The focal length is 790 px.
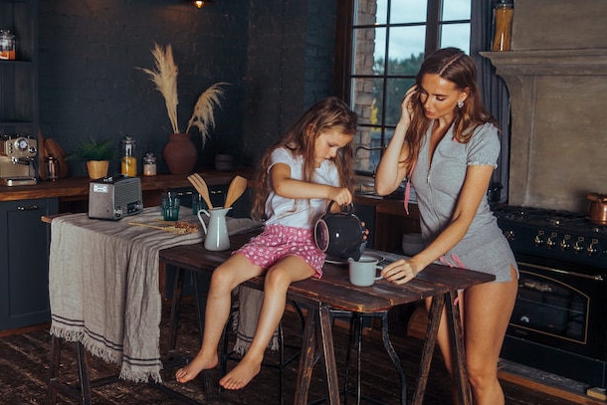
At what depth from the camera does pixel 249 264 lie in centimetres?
311

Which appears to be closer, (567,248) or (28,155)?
(567,248)

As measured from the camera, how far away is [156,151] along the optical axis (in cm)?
626

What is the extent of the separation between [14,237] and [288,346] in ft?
6.45

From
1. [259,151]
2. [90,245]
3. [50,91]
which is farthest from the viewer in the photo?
[259,151]

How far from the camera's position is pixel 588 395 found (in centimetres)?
427

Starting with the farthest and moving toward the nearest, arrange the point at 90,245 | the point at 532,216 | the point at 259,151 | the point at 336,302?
the point at 259,151 > the point at 532,216 > the point at 90,245 > the point at 336,302

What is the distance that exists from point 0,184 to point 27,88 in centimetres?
68

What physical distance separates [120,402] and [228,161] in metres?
2.75

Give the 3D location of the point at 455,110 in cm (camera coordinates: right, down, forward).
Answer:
(57, -35, 298)

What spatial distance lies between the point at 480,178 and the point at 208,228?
121cm

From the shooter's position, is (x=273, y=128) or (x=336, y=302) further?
(x=273, y=128)

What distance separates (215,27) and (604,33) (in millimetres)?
3197

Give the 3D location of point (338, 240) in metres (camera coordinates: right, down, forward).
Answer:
(0.13, 0.14, 2.92)

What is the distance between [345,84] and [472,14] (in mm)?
1448

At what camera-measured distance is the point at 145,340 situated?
11.4 ft

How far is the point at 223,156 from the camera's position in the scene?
640cm

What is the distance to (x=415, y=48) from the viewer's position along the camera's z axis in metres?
5.92

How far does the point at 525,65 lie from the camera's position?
15.6ft

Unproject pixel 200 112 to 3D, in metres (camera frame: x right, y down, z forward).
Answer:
(-0.81, -0.70, 6.19)

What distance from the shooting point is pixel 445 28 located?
572 centimetres

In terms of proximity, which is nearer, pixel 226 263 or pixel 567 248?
pixel 226 263

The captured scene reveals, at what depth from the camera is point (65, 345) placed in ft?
15.9
